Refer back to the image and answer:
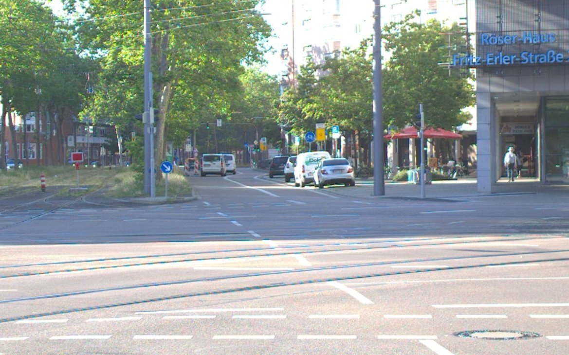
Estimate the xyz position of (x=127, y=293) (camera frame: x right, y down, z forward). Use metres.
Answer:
(-1.82, 1.34, 19.34)

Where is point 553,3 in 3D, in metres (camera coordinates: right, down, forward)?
(10.19, -6.54, 63.04)

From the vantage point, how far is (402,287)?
19553 millimetres

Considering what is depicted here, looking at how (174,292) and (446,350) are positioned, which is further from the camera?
(174,292)

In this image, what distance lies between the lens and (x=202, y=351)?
13.4m

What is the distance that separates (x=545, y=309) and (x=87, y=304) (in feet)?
16.3

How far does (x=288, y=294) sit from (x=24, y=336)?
4.79 meters

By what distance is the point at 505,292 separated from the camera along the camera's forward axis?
18647 millimetres

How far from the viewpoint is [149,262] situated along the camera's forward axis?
25106mm

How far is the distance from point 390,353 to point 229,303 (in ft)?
15.9

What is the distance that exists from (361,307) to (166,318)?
7.06 ft

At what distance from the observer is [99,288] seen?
66.1 ft

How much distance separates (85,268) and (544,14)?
4253 cm

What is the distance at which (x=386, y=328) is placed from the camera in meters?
15.1

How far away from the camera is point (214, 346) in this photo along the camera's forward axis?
45.1 feet

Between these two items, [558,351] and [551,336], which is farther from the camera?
[551,336]

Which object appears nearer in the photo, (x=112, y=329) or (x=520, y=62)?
(x=112, y=329)

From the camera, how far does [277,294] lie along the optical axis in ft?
62.0

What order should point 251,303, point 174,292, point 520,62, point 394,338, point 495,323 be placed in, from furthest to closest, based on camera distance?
point 520,62 > point 174,292 > point 251,303 > point 495,323 > point 394,338

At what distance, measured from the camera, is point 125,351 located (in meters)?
13.4

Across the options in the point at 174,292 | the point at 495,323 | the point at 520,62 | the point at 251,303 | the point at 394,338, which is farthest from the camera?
the point at 520,62

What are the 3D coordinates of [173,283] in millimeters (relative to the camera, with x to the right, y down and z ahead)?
(-1393, 1330, 20993)

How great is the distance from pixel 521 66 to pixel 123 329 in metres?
50.5
